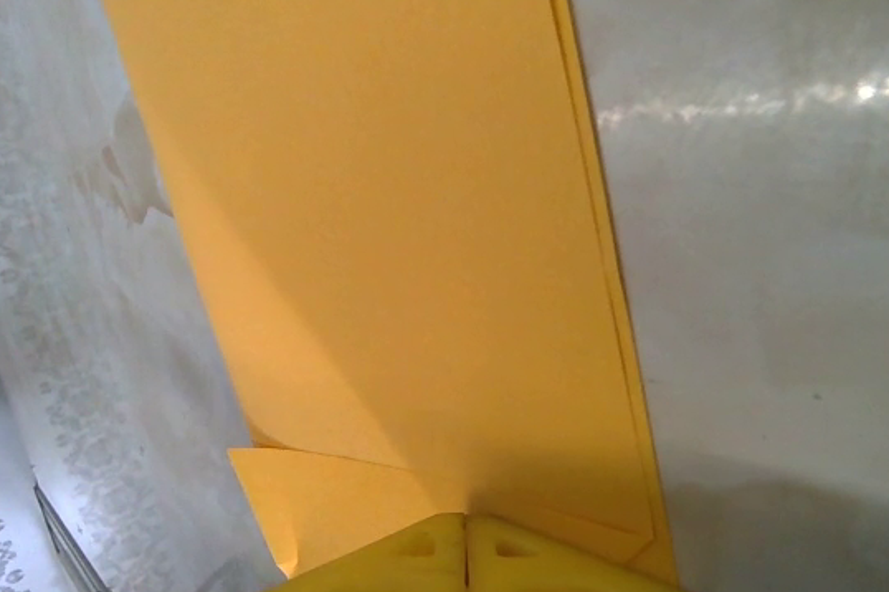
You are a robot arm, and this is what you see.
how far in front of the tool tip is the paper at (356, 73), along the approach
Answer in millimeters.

18

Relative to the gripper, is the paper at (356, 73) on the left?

Yes.

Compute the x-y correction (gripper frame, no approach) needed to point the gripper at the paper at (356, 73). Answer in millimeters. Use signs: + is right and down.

(-14, -63)

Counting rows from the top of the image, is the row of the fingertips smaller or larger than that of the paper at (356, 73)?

Larger.

